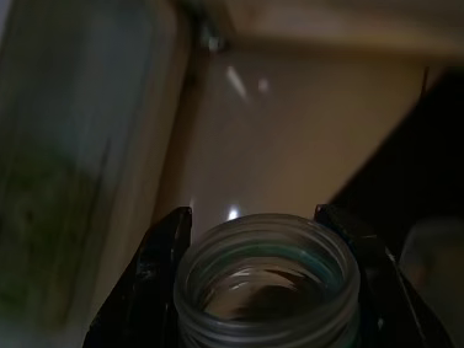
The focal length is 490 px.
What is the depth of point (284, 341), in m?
0.067
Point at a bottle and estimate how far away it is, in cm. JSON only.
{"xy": [266, 287], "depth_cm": 8.6}
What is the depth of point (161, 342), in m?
0.067
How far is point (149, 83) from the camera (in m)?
0.504
